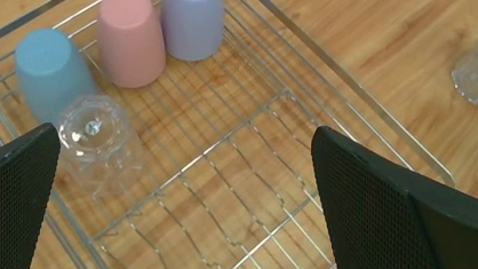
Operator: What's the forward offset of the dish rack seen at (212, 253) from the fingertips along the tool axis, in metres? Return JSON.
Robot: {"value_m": 0.079}
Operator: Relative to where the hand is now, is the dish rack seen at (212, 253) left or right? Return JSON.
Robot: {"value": "right"}
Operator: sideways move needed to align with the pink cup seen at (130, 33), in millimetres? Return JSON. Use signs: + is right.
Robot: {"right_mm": -56}
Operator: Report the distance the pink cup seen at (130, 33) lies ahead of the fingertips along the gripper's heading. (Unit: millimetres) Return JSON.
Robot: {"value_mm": 232}
